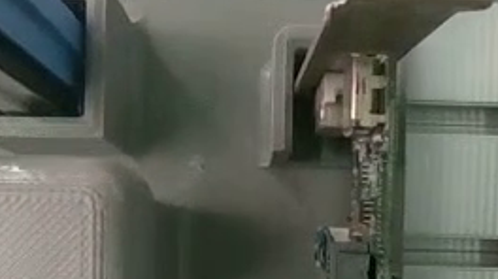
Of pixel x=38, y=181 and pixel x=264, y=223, pixel x=38, y=181 is higher.
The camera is 217 millimetres above the table.
